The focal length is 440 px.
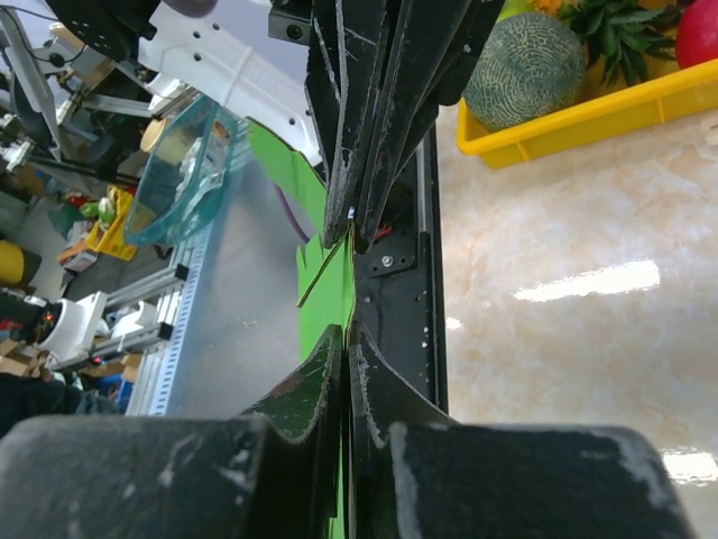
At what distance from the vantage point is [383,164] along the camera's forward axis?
122 mm

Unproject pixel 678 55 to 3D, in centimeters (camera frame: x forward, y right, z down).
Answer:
(37.8, 27.8, -18.9)

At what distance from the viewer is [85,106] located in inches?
107.25

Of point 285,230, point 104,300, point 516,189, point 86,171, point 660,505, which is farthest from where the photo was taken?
point 86,171

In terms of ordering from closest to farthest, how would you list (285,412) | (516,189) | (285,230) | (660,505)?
(660,505), (285,412), (516,189), (285,230)

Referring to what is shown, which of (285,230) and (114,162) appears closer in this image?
(285,230)

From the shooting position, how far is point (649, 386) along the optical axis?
1.096ft

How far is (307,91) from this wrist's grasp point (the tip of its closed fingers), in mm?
88

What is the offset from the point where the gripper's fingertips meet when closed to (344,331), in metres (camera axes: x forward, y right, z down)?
(-0.016, 0.000, -0.002)

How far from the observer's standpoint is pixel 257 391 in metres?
0.590

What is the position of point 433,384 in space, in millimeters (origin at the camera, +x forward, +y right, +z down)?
(445, 76, 113)

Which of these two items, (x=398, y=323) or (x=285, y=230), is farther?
(x=285, y=230)

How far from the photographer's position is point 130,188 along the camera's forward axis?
299.1 centimetres

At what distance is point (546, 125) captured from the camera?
1.372 ft

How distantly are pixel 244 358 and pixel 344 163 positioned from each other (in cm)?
56.2

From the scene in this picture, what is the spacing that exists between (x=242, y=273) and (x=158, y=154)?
1.707 ft

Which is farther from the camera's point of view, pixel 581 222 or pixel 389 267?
pixel 389 267

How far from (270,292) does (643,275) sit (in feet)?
1.563

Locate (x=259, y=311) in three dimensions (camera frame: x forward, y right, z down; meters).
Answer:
(0.660, -0.149, 0.058)

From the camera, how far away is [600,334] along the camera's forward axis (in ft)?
1.214

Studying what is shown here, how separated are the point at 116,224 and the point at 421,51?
11.209ft

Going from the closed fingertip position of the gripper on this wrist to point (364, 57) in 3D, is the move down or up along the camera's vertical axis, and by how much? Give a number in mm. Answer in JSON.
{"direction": "up", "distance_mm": 76}

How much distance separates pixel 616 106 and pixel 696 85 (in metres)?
0.059

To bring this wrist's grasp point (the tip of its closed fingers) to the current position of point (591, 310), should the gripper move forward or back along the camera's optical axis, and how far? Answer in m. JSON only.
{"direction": "forward", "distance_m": 0.234}

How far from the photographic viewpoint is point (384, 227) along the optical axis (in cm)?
56.3

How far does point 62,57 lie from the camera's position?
0.746 m

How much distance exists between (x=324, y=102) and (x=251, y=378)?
514 millimetres
